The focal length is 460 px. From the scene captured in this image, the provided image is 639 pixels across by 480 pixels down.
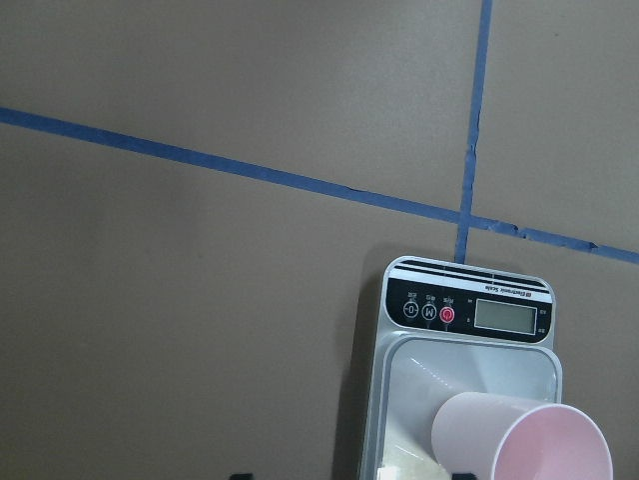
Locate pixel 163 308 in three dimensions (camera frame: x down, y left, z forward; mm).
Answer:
(44, 106, 314)

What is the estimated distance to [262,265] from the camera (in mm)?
333

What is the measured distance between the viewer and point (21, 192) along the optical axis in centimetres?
30.0

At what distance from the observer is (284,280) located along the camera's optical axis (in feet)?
1.102

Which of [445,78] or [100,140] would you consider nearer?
[100,140]

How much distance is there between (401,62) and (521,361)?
0.249m

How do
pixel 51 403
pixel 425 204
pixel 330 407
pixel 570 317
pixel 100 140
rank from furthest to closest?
pixel 570 317 → pixel 425 204 → pixel 330 407 → pixel 100 140 → pixel 51 403

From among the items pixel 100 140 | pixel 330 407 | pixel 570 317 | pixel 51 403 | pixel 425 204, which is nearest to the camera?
pixel 51 403

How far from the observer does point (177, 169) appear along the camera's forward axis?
0.324 m

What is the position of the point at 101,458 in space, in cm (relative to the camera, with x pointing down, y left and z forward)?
(13.8, 14.0, 29.6)

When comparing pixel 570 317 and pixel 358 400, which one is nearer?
pixel 358 400

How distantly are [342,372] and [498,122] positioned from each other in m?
0.244

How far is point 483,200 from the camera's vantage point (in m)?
0.383

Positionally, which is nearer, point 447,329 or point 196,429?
point 196,429

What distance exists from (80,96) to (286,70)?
5.69 inches

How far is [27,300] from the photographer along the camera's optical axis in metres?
0.295

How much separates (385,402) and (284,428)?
74 millimetres

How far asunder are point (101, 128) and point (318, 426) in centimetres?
25.6

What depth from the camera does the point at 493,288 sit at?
1.168ft

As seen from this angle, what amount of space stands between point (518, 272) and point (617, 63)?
8.95 inches

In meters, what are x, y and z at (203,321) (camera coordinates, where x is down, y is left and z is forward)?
(0.054, 0.080, 0.319)

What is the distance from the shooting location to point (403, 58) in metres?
0.376

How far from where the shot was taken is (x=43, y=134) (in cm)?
30.5
